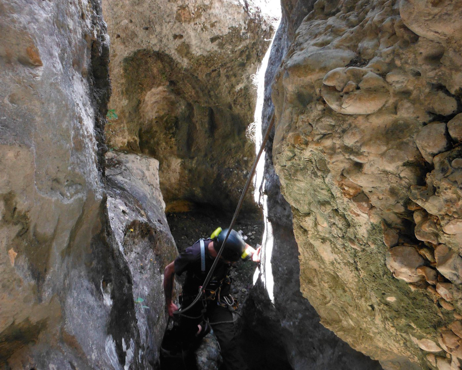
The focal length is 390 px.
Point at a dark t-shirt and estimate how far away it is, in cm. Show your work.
Location: (195, 269)
Edge pixels: (178, 255), (219, 282)
Size in the image = √((219 − 178)² + (282 − 255)²) = 49 px
True size ≈ 41.9 cm
Distance = focal length × true size ÷ size in the image = 390 × 41.9 ÷ 49 = 333.5 cm
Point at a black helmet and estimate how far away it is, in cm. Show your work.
Location: (230, 245)
Edge pixels: (219, 233), (240, 257)
Size in the image = √((240 − 219)² + (257 − 233)²) = 32 px
True size ≈ 26.1 cm
Distance = focal length × true size ÷ size in the image = 390 × 26.1 ÷ 32 = 318.1 cm
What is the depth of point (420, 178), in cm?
161.2
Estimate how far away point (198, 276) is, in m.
3.435
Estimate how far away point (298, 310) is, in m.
3.033
